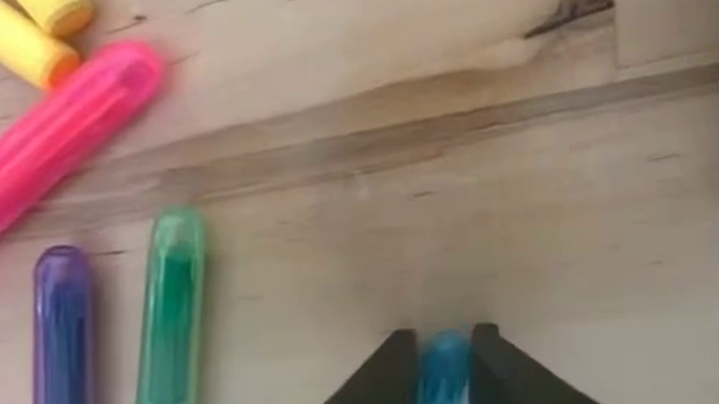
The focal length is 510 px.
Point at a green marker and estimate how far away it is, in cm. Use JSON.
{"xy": [170, 338], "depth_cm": 10.2}
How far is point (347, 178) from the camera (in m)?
0.095
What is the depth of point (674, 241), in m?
0.096
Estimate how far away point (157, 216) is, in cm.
10.0
